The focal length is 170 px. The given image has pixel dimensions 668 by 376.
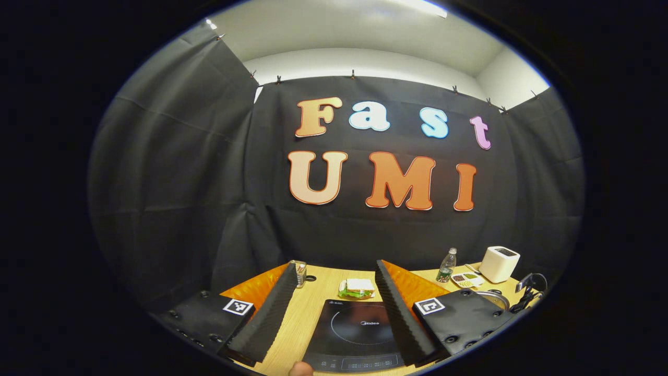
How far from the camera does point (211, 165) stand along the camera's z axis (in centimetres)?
60.8

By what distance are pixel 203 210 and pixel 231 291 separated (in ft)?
2.28

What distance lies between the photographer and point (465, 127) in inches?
28.22

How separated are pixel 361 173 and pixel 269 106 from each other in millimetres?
790

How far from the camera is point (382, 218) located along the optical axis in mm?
803

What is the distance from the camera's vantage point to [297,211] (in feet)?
2.86

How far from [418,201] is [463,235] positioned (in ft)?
1.17

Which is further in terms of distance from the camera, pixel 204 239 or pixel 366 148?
pixel 366 148

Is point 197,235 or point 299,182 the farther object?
point 299,182

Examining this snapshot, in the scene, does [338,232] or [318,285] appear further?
[338,232]

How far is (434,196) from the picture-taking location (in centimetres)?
73.8

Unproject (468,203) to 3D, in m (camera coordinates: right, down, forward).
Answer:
(0.716, 0.082, 0.673)

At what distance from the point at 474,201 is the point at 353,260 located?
765 mm

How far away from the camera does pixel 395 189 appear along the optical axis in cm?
79.5

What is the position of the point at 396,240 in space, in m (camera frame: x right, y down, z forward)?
(0.321, 0.294, 0.778)

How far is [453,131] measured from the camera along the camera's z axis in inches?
28.95

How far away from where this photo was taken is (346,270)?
0.76m
